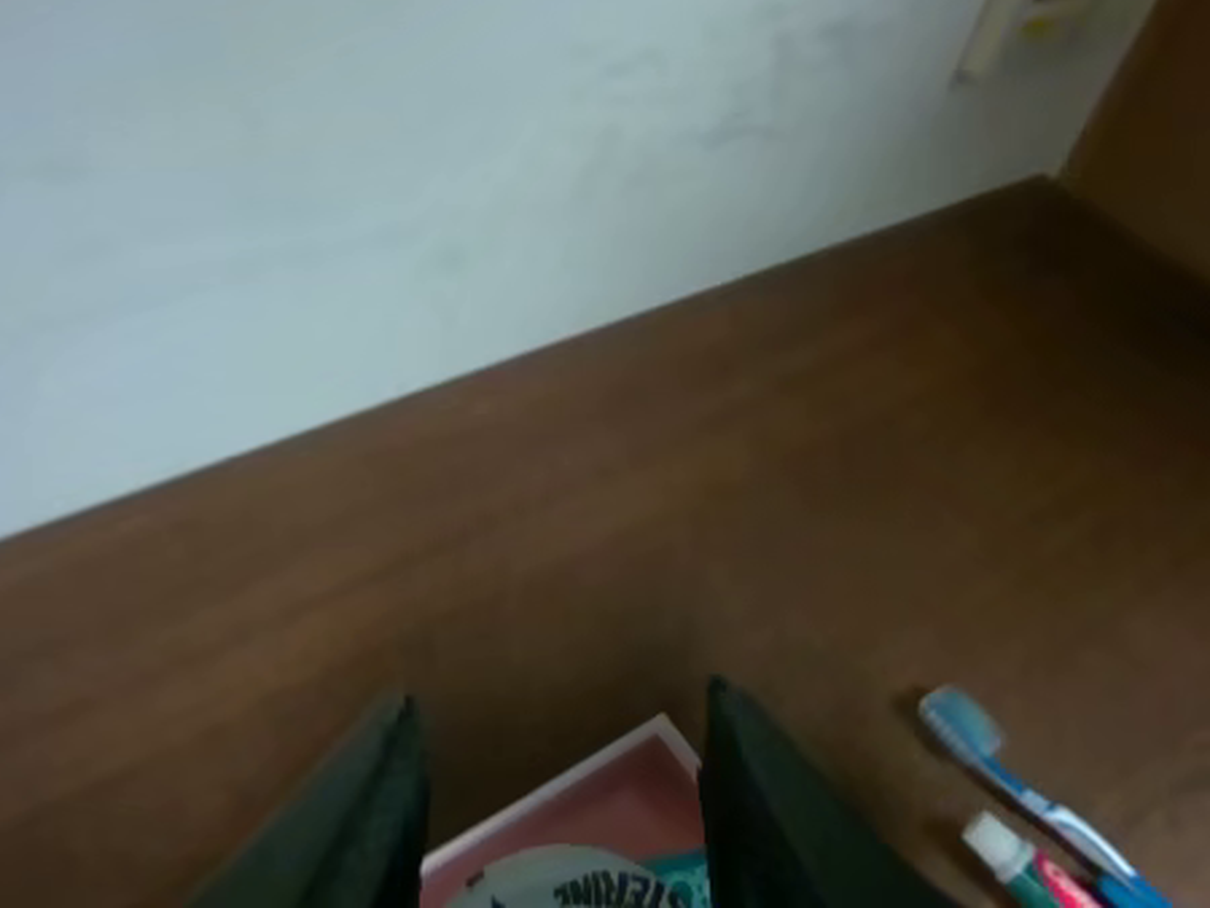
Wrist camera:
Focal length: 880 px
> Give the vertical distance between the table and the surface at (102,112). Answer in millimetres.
216
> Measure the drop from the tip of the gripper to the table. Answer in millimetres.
309
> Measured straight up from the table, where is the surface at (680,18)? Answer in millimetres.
214
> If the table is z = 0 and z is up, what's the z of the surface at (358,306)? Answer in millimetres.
82
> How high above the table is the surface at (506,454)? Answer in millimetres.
0
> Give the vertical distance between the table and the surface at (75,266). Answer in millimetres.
151
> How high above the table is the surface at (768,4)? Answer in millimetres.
212
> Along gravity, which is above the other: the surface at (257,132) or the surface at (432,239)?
surface at (257,132)
